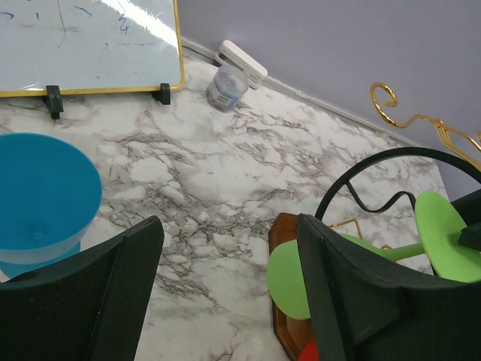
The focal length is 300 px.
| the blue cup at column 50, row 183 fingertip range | 179 mm |
